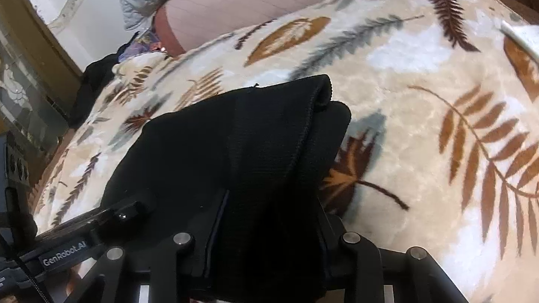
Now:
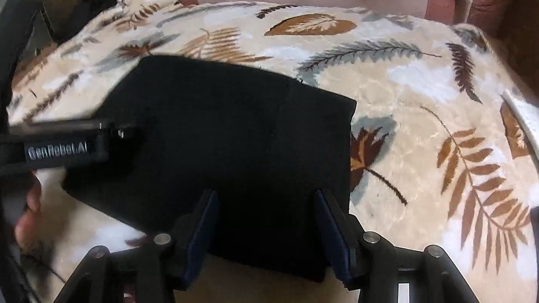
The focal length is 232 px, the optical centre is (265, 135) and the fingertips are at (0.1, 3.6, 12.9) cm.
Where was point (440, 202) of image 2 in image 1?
[450, 195]
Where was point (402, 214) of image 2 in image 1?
[404, 223]
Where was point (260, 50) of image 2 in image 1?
[241, 84]
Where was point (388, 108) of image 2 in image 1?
[375, 102]
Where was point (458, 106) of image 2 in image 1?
[454, 66]
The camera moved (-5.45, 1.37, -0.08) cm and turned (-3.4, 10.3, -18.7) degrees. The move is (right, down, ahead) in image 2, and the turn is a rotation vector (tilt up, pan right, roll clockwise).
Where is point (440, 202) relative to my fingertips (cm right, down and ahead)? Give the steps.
In image 1: (450, 195)
Lens distortion: too large to triangulate
Depth ~ 13.8 cm
Right of the camera ~ 13.8 cm
Down from the camera ~ 5.3 cm
From the fingertips = (right, down, depth) - fingertips = (13.8, 5.3, 13.8) - (0.1, 3.6, 12.9) = (13.7, 1.7, 0.9) cm
Between the fingers? no
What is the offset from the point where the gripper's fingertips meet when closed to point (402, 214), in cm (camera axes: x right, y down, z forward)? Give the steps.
In image 1: (404, 223)
Lens distortion: too large to triangulate
Depth ~ 14.0 cm
Right of the camera ~ 10.0 cm
Down from the camera ~ 5.8 cm
From the fingertips = (right, down, depth) - fingertips = (10.0, 5.8, 14.0) - (0.1, 3.6, 12.9) = (9.9, 2.2, 1.1) cm
Between the fingers? no
